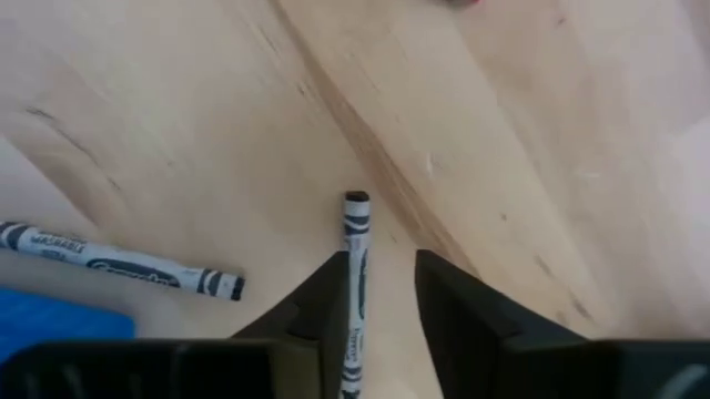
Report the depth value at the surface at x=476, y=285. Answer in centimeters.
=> 8.0
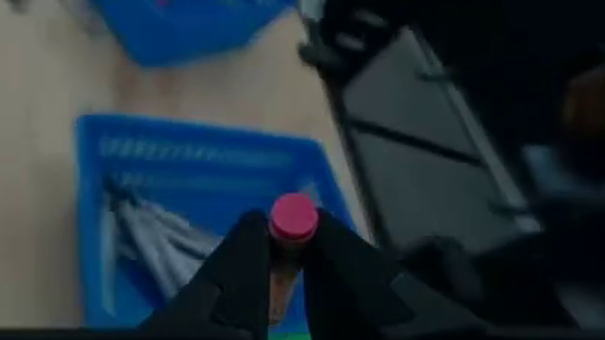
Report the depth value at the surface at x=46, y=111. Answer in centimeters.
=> 27.1
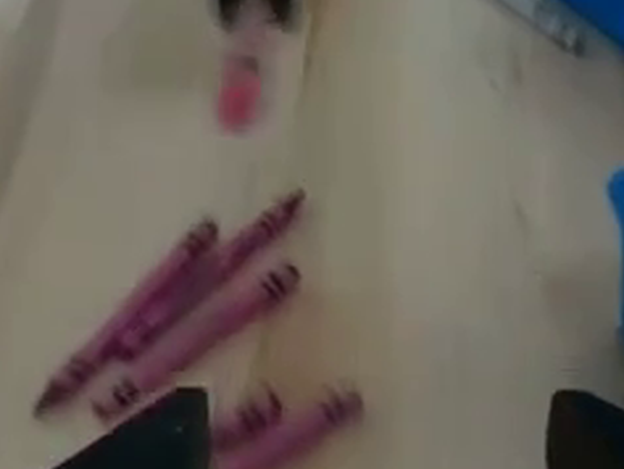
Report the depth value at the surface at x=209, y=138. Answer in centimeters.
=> 34.8
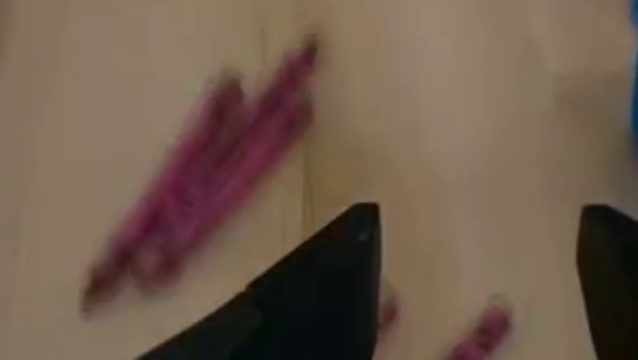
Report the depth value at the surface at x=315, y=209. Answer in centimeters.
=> 23.1
